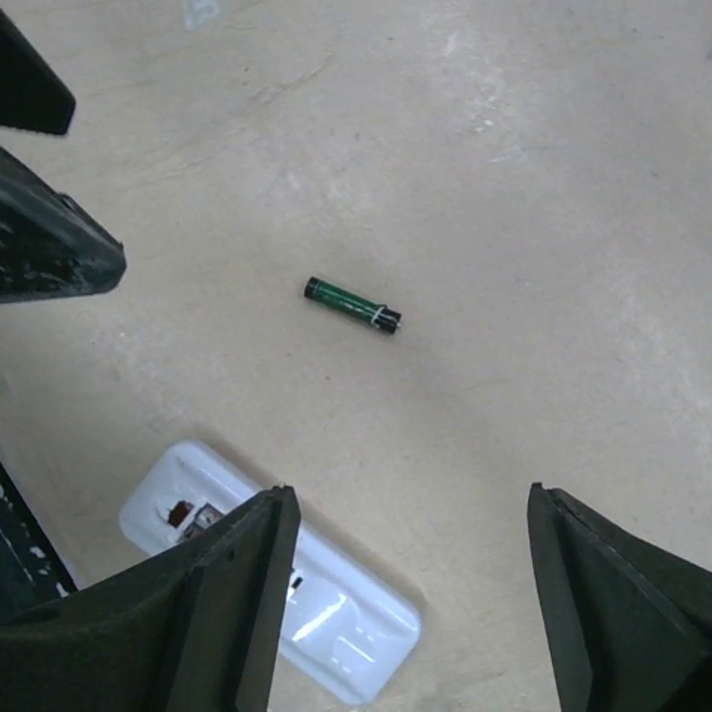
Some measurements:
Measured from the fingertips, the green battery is 13.8 cm away.
